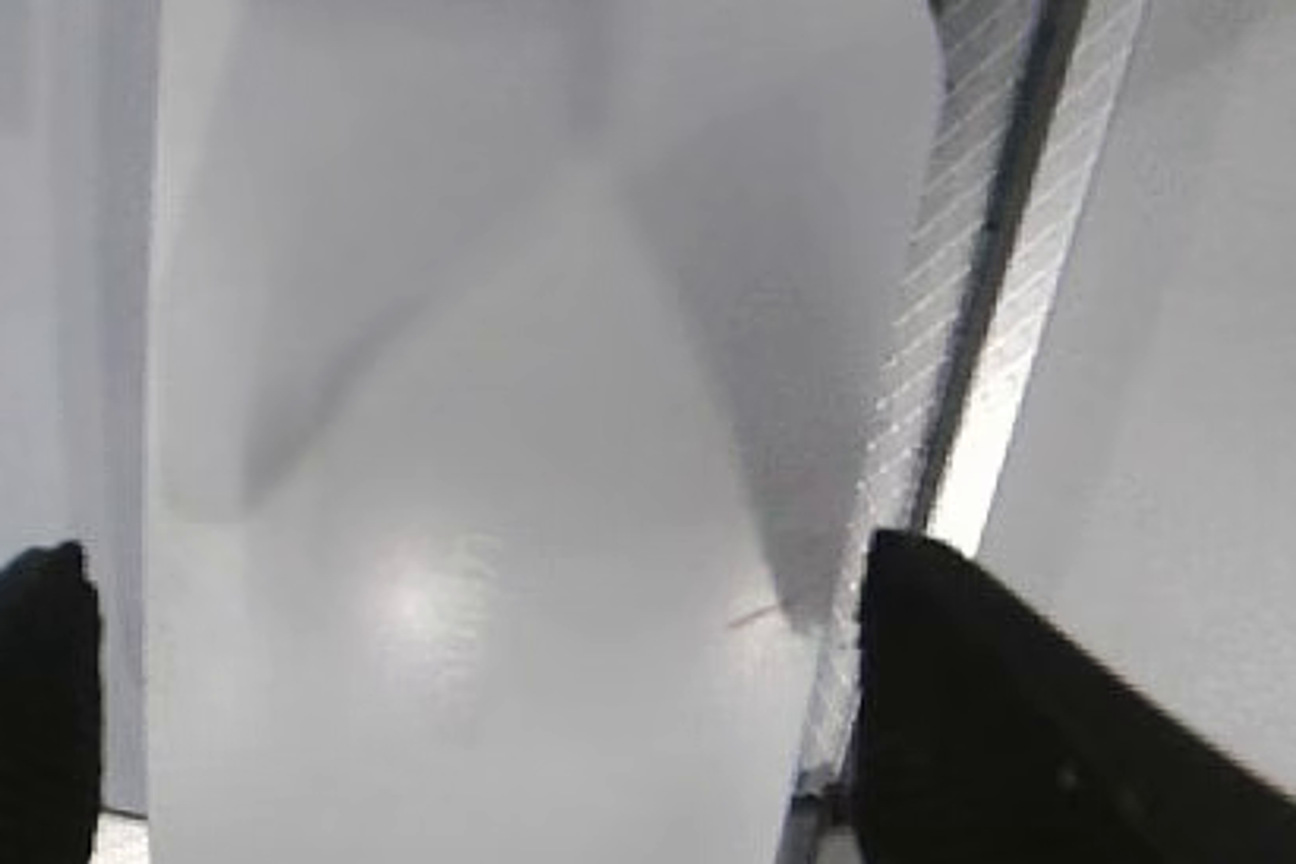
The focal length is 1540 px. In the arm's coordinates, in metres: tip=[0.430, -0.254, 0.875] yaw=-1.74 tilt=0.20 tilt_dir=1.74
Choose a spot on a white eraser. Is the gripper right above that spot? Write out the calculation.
White eraser: pixel (540, 405)
Going straight down, the gripper lands at: (495, 531)
Error right in the picture ≈ 0.004 m
Error up in the picture ≈ 0.012 m
Picture right, in the arm's axes = (cos(yaw), sin(yaw)) = (cos(-1.74), sin(-1.74)) = (-0.168, -0.986)
Picture up, in the arm's axes = (-sin(yaw), cos(yaw)) = (0.986, -0.168)
Move = error right · picture right + error up · picture up = 0.004 · (-0.168, -0.986) + 0.012 · (0.986, -0.168) = (0.011, -0.006) m
New position = tip + move = (0.430, -0.254) + (0.011, -0.006) = (0.441, -0.260) m
Length of the move = √(0.011² + (-0.006)²) = 0.013 m
Lined up (within 0.02 m)? 0.013 < 0.02, so yes
